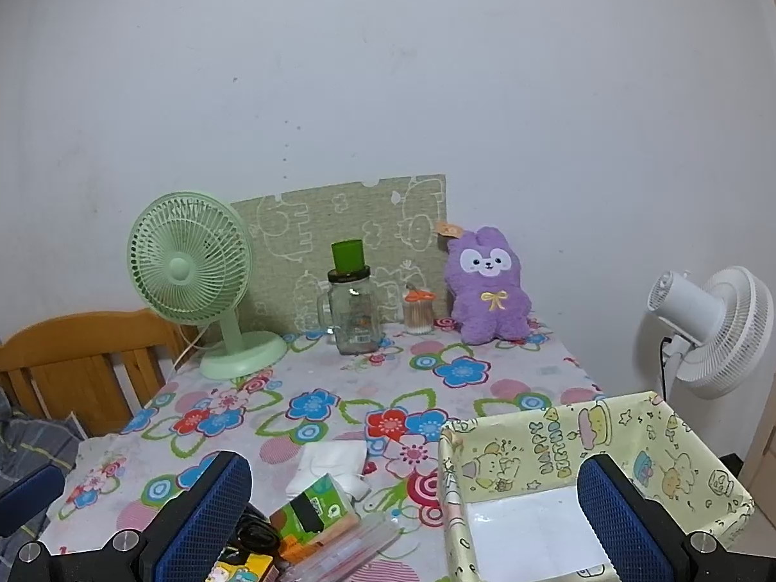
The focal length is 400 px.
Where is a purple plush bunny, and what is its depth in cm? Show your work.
Position in the image: (482, 267)
Opposite edges: (453, 293), (519, 279)
Size in the image = √((519 − 453)² + (293 − 279)²) = 67 px
Real size ≈ 11.8 cm
Depth = focal length × real size / size in the image = 400 × 11.8 / 67 = 70.4 cm
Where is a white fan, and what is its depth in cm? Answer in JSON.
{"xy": [721, 323], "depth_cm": 59.9}
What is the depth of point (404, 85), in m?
0.616
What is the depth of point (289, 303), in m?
0.774
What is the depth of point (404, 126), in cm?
64.9
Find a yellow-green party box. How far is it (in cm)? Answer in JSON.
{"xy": [532, 574], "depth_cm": 25.3}
